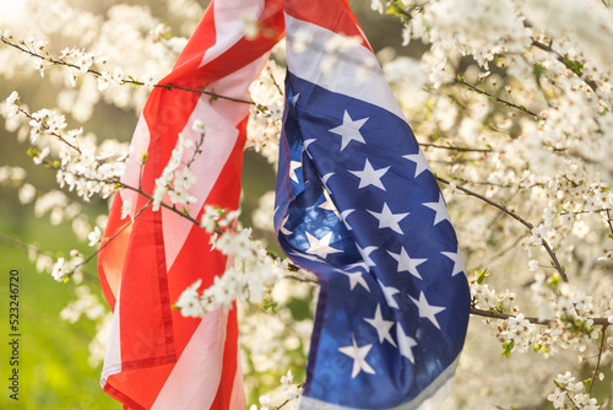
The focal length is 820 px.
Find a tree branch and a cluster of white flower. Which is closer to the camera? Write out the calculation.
Tree branch: pixel (530, 318), depth: about 107.3 cm
Cluster of white flower: pixel (236, 276), depth: about 90.5 cm
Compare the depths: 90.5 < 107.3
Closer to the camera: cluster of white flower
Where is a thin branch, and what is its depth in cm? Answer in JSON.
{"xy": [519, 220], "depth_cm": 113.5}
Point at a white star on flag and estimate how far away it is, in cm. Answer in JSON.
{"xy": [389, 219], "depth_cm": 106.9}
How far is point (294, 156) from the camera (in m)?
1.136
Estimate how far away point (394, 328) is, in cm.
98.7
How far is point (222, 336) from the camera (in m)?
1.161
